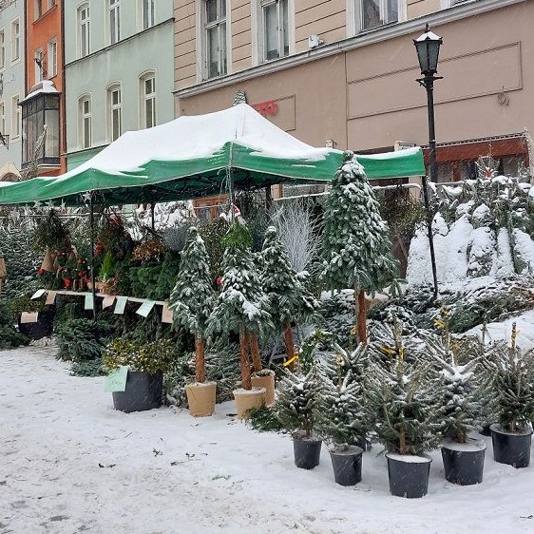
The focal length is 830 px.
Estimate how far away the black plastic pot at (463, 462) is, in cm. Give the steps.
Endpoints: (468, 439), (468, 485)
Real size ≈ 27.3 cm
Apparent size = 485 − 439 = 46 px
Depth = focal length × real size / apparent size = 830 × 27.3 / 46 = 492.6 cm
